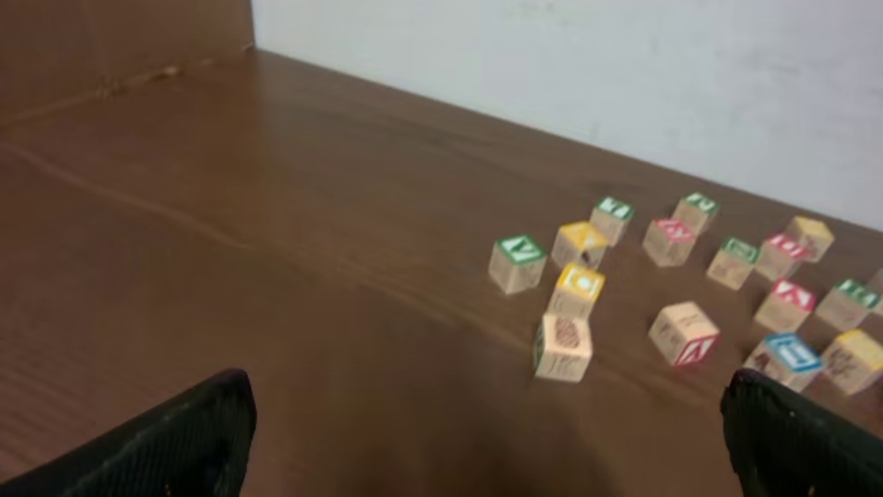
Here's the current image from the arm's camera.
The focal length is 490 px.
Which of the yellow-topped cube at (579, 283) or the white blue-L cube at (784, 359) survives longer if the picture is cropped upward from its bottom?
the yellow-topped cube
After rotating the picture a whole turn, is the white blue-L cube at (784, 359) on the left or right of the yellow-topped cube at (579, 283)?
right
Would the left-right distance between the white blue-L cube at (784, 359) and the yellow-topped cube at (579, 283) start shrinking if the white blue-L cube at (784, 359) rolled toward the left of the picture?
yes
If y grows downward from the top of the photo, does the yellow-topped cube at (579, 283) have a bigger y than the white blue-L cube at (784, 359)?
no
